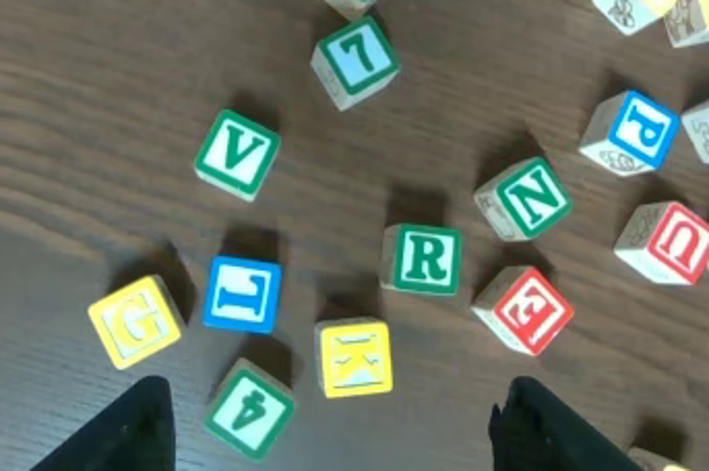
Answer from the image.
Does the yellow block near (135, 317) measure less than 0.02 metres from side to side? Reply YES or NO.
NO
